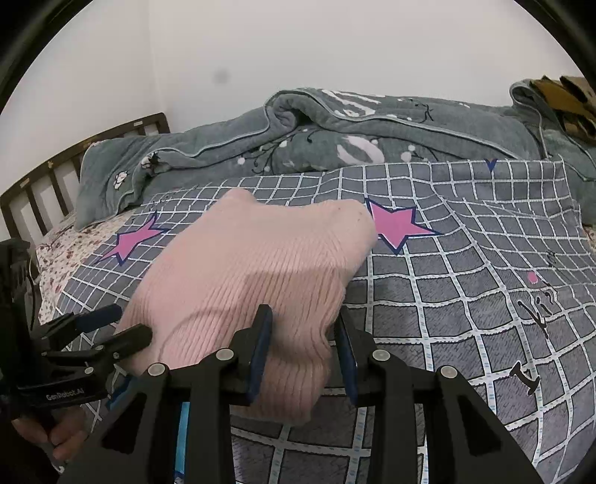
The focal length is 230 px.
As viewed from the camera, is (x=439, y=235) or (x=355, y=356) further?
(x=439, y=235)

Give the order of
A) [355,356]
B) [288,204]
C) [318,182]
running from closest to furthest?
1. [355,356]
2. [288,204]
3. [318,182]

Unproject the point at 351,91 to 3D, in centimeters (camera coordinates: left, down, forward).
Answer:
(-17.2, -57.4, 65.1)

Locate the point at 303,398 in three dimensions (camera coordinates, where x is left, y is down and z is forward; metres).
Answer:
(0.000, 0.065, 0.089)

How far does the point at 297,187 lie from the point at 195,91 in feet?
2.97

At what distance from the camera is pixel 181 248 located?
20.6 centimetres

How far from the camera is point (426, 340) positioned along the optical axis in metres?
0.14

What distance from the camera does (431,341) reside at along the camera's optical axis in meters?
0.14

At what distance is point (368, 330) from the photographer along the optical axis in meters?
0.16

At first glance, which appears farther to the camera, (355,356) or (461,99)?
(461,99)

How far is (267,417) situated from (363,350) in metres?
0.06

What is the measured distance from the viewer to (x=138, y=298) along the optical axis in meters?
0.16

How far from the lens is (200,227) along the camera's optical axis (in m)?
0.24

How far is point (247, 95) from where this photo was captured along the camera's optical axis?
0.78 metres

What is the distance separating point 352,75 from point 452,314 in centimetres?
81.8

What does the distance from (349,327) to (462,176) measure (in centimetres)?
38.9

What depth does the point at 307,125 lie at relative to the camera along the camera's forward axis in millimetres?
468

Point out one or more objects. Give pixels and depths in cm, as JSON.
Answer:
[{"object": "pink knit garment", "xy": [257, 276], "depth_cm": 15.3}]
